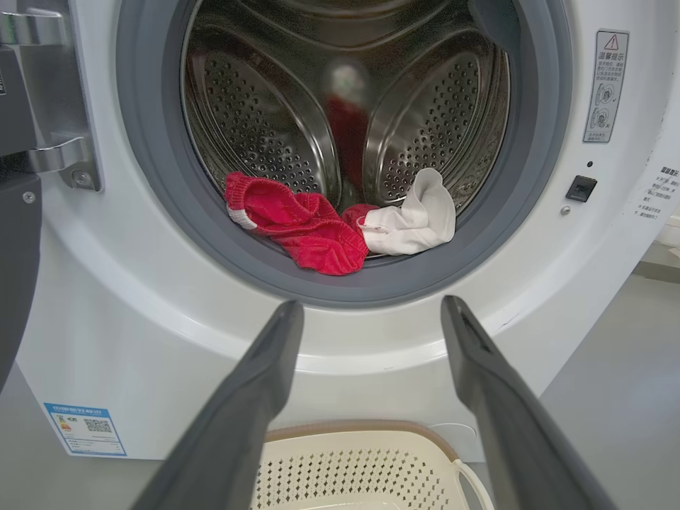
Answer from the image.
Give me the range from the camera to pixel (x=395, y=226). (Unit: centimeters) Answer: 36.0 cm
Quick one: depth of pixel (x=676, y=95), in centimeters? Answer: 20.9 cm
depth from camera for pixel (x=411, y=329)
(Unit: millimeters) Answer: 352 mm
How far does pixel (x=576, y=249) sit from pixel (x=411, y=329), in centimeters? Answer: 17.4 cm
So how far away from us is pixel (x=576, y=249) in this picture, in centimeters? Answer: 29.1 cm
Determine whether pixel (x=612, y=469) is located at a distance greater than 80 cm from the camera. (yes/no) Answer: no
